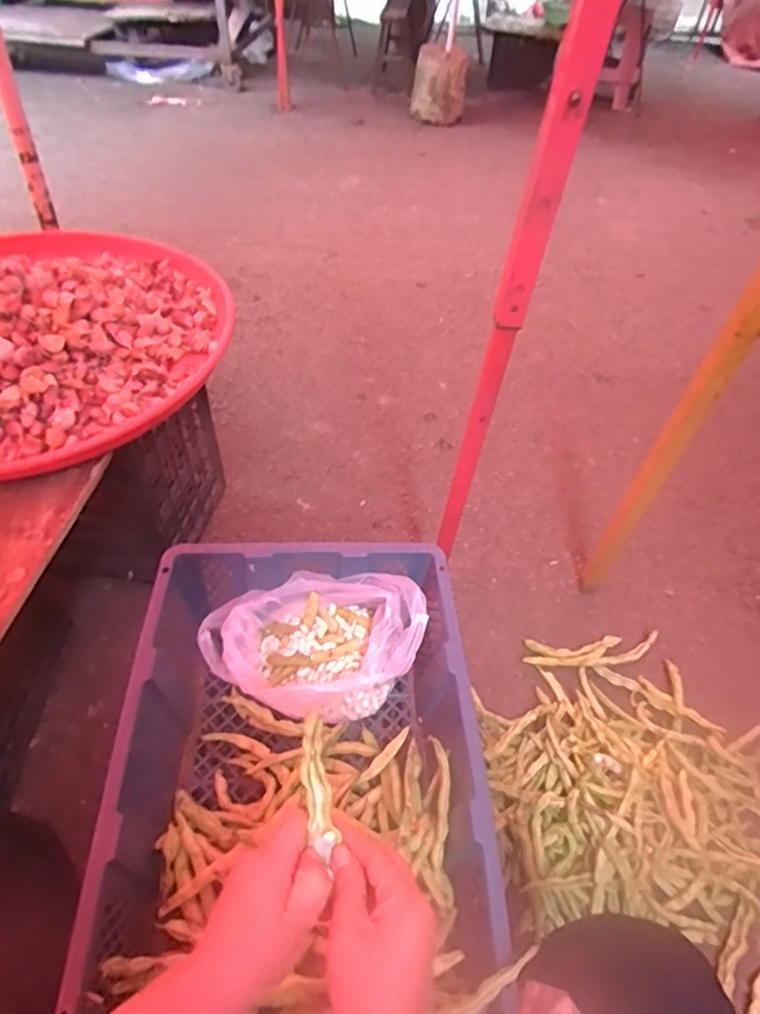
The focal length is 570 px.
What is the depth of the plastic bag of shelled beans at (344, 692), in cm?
72.5
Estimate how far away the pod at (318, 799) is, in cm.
39.7
